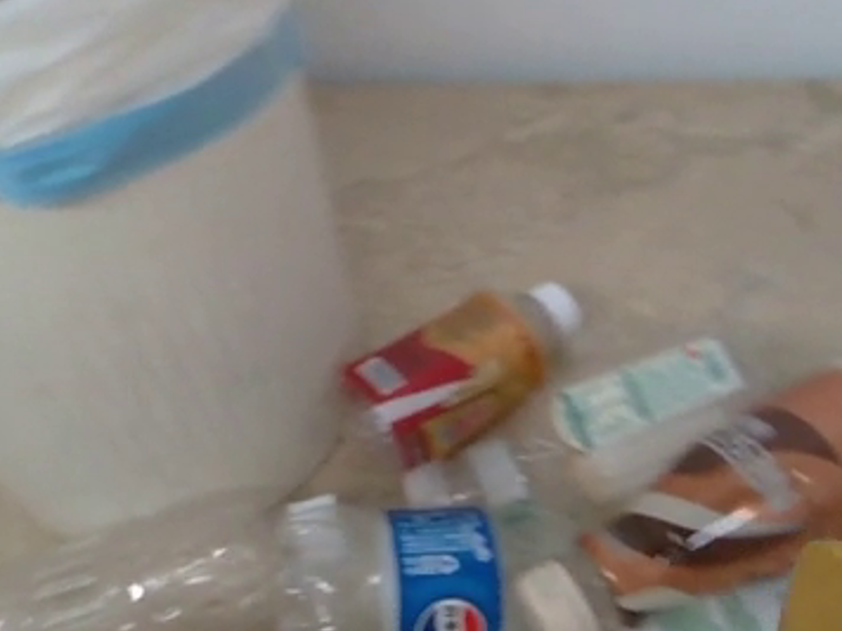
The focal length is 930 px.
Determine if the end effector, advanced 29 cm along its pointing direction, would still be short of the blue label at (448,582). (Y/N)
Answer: N
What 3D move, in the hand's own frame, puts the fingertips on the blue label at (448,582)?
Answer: Right 5.0 cm, down 20.6 cm, forward 19.6 cm
